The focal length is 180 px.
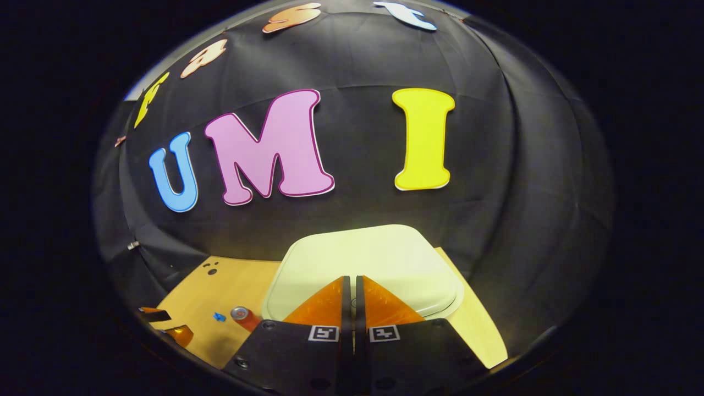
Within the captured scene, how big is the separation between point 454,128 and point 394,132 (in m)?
0.171

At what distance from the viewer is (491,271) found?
0.520 metres

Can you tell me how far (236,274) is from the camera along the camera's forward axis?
23.52 inches

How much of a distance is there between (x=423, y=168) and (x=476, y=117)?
24.6 cm

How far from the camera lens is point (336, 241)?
0.904ft

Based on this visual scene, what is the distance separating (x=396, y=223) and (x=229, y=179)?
20.87 inches

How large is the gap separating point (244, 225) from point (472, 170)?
0.757m

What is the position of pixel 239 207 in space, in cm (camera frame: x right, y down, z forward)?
(-35.5, 1.0, 47.9)

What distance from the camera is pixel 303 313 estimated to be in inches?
3.32

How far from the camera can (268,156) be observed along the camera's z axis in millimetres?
400

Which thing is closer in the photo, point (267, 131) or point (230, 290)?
point (267, 131)

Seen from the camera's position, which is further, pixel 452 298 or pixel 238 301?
pixel 238 301

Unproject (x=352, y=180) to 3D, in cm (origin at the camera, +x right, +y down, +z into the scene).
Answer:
(0.3, -7.0, 44.6)

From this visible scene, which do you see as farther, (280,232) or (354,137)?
(280,232)

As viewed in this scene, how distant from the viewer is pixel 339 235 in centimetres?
29.5

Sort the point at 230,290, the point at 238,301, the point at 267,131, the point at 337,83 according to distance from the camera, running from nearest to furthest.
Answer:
the point at 337,83 → the point at 267,131 → the point at 238,301 → the point at 230,290

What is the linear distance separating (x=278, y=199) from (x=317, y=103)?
1.011ft

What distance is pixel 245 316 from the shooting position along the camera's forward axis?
0.269 metres

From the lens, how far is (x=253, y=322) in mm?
270

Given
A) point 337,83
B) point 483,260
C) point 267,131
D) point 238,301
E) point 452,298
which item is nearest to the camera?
point 452,298

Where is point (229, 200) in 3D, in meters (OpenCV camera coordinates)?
(-0.388, -0.016, 0.461)

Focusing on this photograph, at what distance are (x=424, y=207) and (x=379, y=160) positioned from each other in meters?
0.214

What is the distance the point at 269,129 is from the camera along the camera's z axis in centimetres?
36.5
